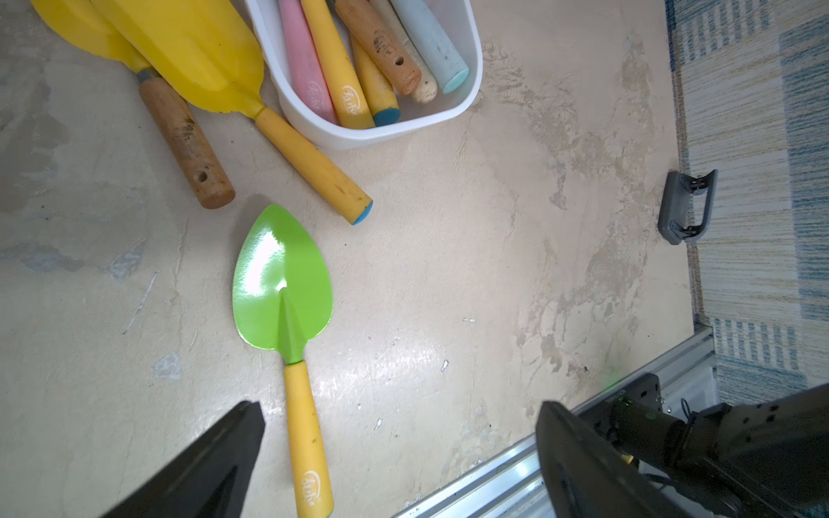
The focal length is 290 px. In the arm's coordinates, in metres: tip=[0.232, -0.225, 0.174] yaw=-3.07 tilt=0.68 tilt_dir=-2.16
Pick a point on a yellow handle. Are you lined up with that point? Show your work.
Yellow handle: at (306, 432)
Spot straight below the gripper: (316, 329)
Offset right in the image ≈ -0.010 m
Offset up in the image ≈ -0.064 m
Image right, in the arm's axes = (cos(yaw), sin(yaw)) = (cos(-3.07), sin(-3.07)) = (-0.997, -0.072)
Image up, in the arm's axes = (-sin(yaw), cos(yaw)) = (0.072, -0.997)
Move = offset right * image right + offset up * image up = -0.010 * (-0.997, -0.072) + (-0.064) * (0.072, -0.997) = (0.005, 0.065) m
New position = tip + move = (0.232, -0.225) + (0.005, 0.065) = (0.237, -0.160) m
Length of the move = sqrt(0.005^2 + 0.065^2) = 0.065 m
Lined up (within 0.02 m)? 0.065 >= 0.02, so no
